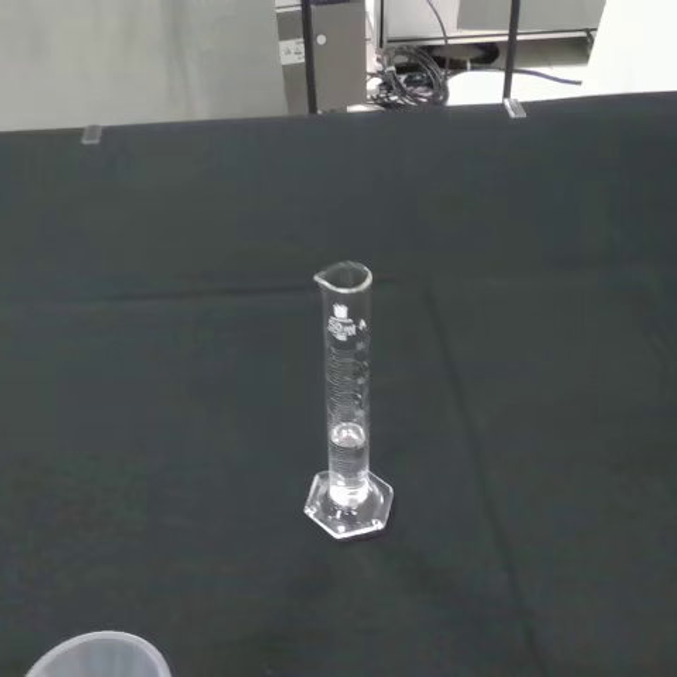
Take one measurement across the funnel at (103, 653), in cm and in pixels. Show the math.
True span ≈ 5.0 cm
Edge pixels: (45, 653), (161, 653)
Span in pixels = 161 - 45 = 116 px
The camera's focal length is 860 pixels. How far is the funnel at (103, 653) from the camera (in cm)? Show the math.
Distance from the camera = focal length × true span / span in pixels = 860 × 5.0 / 116 = 37.1 cm
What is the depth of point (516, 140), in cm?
98.1
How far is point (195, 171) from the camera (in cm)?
94.3
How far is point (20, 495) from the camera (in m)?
0.607
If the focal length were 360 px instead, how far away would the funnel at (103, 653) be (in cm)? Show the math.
Distance from the camera = focal length × true span / span in pixels = 360 × 5.0 / 116 = 15.5 cm
